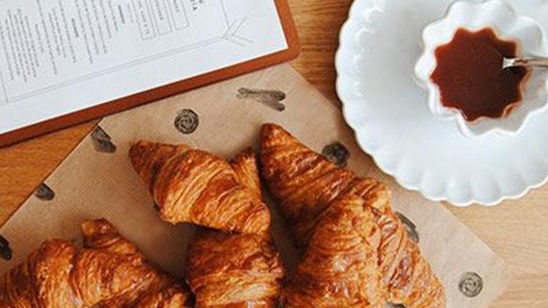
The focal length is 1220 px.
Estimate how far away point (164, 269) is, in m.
0.821
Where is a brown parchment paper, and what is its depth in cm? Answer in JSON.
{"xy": [130, 207], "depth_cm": 82.2}
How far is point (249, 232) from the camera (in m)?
0.779
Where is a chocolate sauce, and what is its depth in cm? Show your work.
Location: (478, 74)
Edges: (449, 42), (511, 110)
Size in the image = sqrt((511 - 449)^2 + (110 - 42)^2) = 92 px
Actual size ≈ 5.9 cm
Distance from the camera = focal length * actual size / size in the image = 1220 * 5.9 / 92 = 78.2 cm
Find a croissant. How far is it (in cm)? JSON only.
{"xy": [236, 300], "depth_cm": 77.4}
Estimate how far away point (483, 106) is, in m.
0.781
